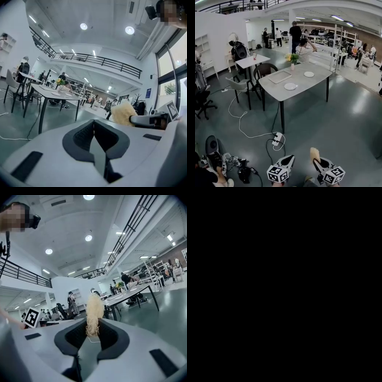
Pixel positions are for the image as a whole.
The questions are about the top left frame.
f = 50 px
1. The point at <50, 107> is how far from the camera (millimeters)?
1601 mm.
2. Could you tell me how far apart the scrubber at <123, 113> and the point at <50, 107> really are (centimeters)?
221.2 cm.
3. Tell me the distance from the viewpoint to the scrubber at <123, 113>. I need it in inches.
6.3 in.
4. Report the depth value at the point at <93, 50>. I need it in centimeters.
441.6 cm.
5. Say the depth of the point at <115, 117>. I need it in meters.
0.177 m.
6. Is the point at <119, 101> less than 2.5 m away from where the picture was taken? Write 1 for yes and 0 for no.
0
